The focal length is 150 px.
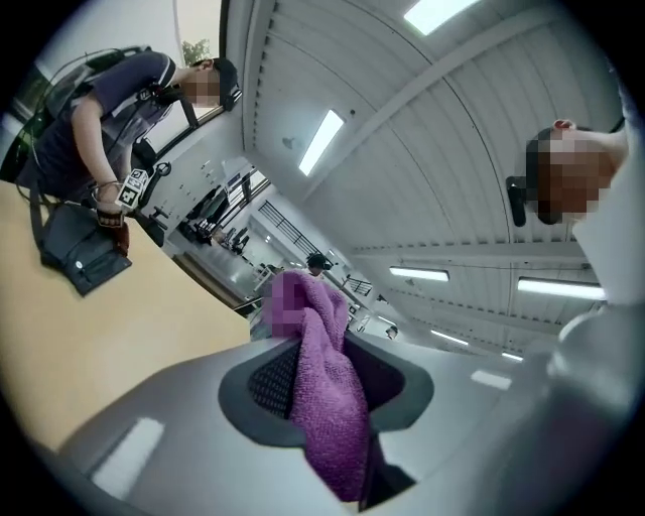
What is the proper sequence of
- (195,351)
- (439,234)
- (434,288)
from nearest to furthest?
(195,351), (439,234), (434,288)

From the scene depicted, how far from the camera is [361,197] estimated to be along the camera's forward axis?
7.930ft

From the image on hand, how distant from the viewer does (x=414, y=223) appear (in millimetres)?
2086

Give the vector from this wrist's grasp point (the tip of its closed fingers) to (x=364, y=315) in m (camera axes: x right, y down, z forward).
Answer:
(1.171, 1.572, 3.907)

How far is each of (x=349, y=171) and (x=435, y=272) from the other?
204.5 cm

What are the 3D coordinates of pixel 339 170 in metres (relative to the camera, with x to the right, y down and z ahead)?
(0.273, -1.395, 2.231)

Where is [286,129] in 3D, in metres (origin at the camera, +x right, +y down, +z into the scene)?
(-0.599, -2.183, 2.095)

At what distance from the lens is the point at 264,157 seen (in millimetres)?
3212

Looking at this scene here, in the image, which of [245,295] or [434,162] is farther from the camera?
[245,295]

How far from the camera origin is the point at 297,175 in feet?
10.006

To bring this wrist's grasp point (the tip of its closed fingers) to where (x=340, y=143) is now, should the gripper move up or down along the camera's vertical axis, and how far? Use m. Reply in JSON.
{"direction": "up", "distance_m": 1.622}

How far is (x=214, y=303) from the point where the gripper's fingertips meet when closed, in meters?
0.932

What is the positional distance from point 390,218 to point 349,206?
2.753ft

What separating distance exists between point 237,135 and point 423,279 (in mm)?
5082

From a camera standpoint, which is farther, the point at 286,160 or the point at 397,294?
the point at 397,294

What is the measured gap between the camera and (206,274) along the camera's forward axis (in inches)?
103.34

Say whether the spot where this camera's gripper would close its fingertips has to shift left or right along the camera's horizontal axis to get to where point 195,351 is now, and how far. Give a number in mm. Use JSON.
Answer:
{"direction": "left", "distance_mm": 428}

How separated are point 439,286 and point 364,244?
1.991 m

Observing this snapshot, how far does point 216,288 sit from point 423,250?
12.442 feet

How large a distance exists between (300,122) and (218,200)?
8.561ft

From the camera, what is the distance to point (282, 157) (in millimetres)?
2825

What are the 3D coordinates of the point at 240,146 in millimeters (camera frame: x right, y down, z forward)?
(-1867, -2551, 2774)

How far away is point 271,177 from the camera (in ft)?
11.067

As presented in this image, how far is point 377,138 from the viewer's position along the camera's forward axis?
1.419m

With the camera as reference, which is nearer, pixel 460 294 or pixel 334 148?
pixel 334 148

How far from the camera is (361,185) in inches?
87.09

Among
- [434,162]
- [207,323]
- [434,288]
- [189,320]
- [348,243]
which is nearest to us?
[189,320]
